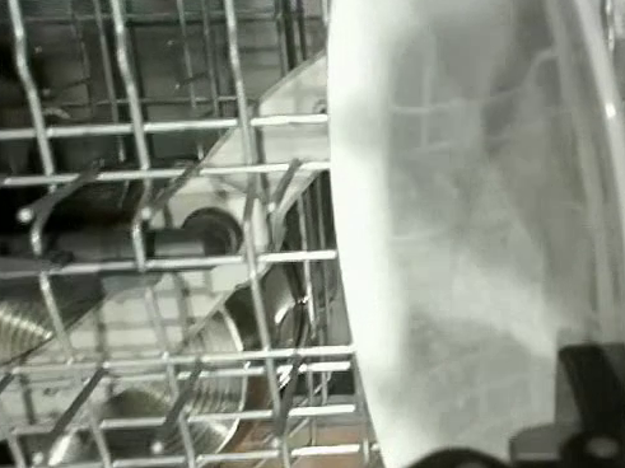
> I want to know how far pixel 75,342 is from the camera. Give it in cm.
48.3
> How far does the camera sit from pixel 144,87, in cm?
45.2
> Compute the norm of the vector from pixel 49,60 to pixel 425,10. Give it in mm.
270
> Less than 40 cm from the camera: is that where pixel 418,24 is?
Yes
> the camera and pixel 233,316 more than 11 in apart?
Yes
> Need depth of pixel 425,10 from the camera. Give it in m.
0.224
